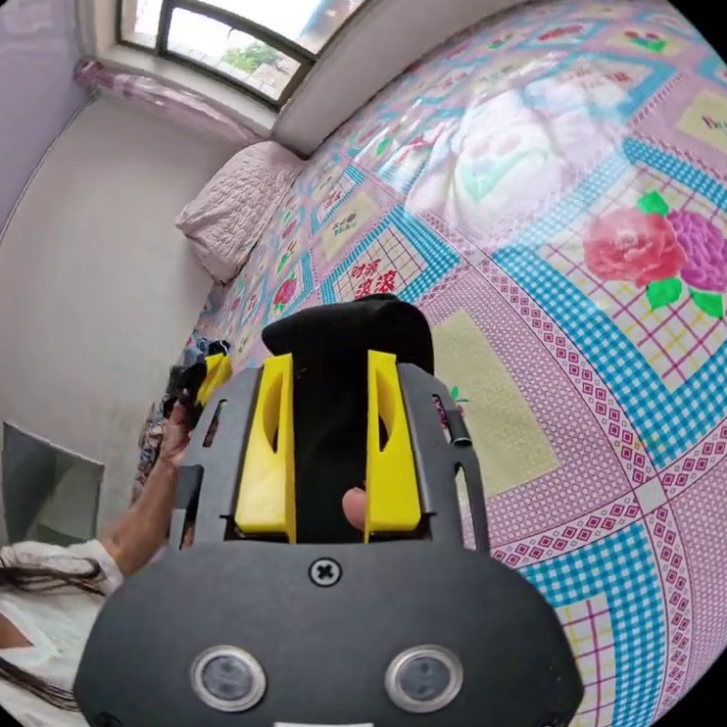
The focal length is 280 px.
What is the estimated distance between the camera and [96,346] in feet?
4.837

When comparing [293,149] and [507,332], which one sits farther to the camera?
[293,149]

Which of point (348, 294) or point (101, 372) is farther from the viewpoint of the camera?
point (101, 372)

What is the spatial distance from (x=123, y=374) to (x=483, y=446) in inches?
96.30

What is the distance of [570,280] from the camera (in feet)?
0.633

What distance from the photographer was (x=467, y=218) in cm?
30.9

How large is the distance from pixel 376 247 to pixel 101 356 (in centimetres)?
228.9

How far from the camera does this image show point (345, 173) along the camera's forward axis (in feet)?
2.504

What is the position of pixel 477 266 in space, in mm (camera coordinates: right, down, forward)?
(123, -102, 275)

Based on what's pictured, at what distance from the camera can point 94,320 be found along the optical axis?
56.12 inches

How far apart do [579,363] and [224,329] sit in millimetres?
1356

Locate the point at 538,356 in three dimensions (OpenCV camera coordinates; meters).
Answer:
(0.140, -0.006, 0.198)

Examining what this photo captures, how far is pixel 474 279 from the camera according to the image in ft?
0.895

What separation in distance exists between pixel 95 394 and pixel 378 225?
2451 millimetres

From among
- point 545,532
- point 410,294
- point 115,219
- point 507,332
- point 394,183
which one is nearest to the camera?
point 545,532

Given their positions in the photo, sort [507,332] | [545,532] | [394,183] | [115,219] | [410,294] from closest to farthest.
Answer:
[545,532]
[507,332]
[410,294]
[394,183]
[115,219]

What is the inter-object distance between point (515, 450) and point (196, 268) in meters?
2.262

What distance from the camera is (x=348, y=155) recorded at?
84.4 cm

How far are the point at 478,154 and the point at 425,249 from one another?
0.609ft

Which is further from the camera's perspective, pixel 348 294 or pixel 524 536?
pixel 348 294

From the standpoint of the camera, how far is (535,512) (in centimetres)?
15.6

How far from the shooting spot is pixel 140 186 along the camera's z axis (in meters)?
1.353

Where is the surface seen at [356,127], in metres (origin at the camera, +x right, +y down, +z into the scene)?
(-0.001, -1.064, 0.992)
